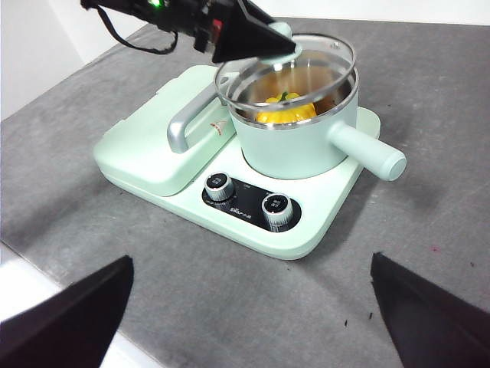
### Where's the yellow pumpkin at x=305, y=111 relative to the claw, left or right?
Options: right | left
right

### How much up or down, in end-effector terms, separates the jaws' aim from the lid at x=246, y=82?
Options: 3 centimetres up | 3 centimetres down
3 centimetres up

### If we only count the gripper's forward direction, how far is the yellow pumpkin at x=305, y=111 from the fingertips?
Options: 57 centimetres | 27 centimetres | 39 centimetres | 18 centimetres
27 centimetres

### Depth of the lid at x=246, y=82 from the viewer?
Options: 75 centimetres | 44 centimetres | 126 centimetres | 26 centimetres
44 centimetres

